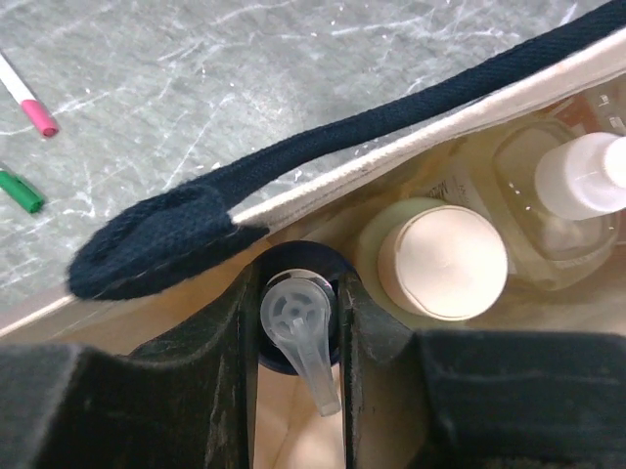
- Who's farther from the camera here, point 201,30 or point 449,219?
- Point 201,30
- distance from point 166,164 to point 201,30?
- ~12.1cm
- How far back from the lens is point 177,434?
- ~5.8cm
